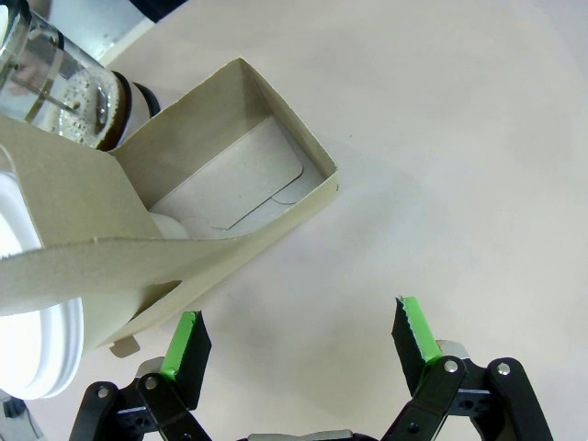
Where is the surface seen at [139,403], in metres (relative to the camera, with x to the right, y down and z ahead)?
(-0.048, 0.056, 0.086)

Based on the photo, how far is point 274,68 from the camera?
0.841 feet

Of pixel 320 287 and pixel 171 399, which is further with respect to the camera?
pixel 320 287

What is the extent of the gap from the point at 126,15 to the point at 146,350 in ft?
5.220

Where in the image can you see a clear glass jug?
[54,77]

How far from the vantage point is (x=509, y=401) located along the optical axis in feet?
0.232

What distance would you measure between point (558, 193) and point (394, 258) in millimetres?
155

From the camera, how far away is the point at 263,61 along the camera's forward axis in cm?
25.9

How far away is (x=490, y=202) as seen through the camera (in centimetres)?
22.2

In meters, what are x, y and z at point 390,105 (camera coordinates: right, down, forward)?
(0.075, -0.093, 0.240)

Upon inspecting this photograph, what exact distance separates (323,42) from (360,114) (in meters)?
0.075

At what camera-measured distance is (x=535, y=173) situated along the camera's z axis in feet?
0.713

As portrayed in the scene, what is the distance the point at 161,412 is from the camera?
0.077 meters

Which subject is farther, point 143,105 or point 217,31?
point 217,31

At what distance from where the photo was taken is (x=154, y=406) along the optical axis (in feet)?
0.261

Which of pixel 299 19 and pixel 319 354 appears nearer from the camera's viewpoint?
pixel 319 354

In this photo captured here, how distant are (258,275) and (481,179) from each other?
0.185m

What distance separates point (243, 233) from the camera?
0.248 metres
